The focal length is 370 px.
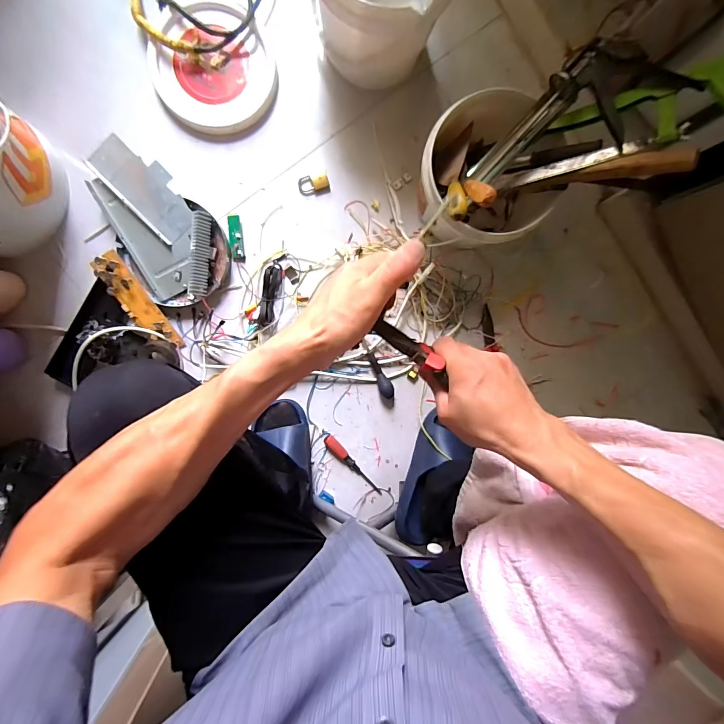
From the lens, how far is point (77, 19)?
66.6 centimetres

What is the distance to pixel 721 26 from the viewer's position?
479 mm

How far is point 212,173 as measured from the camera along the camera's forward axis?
0.706m

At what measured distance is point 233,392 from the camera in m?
0.296

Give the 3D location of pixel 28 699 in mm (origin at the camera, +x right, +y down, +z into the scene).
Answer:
(-158, 160, 175)

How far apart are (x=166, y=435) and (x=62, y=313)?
645mm

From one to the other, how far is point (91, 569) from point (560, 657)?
0.393 meters

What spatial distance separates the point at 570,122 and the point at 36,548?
800 mm

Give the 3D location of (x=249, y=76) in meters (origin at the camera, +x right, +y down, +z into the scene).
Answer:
(-0.212, -0.536, 0.696)

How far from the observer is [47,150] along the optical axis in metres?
0.661

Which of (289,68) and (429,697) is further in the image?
(289,68)

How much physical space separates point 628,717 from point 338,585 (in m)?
1.028

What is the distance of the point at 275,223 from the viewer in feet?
2.401

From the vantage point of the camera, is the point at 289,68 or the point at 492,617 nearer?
the point at 492,617

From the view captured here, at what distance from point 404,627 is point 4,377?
0.816 metres

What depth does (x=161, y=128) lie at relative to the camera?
0.683 m

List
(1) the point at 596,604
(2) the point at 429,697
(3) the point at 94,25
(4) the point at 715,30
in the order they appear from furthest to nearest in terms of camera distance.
(3) the point at 94,25 > (4) the point at 715,30 > (1) the point at 596,604 > (2) the point at 429,697

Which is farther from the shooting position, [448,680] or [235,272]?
[235,272]

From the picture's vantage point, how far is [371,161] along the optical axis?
2.402 ft

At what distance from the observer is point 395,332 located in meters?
0.364

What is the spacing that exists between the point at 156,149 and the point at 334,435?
0.632 meters

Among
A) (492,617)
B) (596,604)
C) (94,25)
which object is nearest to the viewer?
(596,604)

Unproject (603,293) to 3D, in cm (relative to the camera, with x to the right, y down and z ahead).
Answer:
(49.7, -14.1, 76.1)
